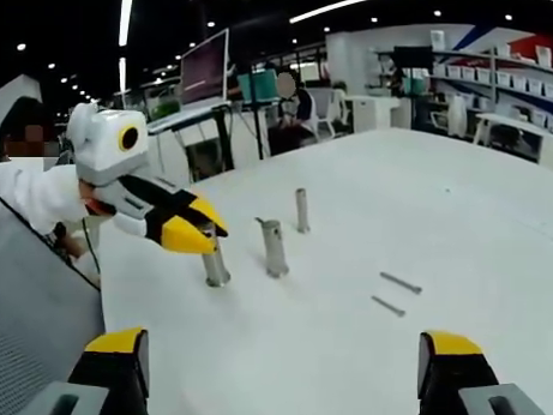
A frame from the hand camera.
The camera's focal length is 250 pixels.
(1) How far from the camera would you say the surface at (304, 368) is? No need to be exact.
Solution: about 17 cm
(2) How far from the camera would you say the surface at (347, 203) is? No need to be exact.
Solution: about 43 cm
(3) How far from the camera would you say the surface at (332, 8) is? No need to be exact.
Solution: about 388 cm
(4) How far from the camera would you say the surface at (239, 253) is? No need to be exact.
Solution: about 33 cm
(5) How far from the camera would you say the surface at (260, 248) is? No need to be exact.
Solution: about 34 cm
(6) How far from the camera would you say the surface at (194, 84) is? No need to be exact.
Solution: about 82 cm
